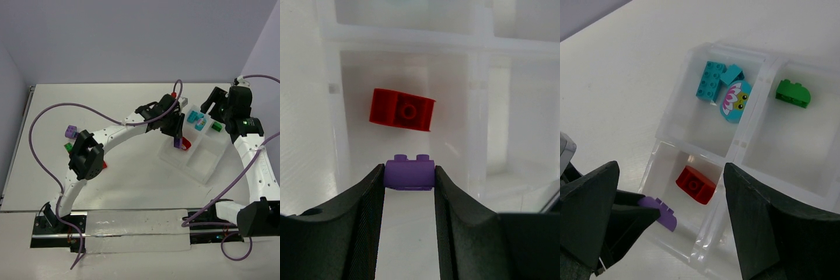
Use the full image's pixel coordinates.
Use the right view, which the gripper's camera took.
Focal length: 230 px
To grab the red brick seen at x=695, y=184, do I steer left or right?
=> right
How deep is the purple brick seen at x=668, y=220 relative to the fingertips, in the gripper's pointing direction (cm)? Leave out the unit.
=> 2.9
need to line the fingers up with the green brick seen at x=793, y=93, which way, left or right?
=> right
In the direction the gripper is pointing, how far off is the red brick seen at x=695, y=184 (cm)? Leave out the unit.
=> 9.3
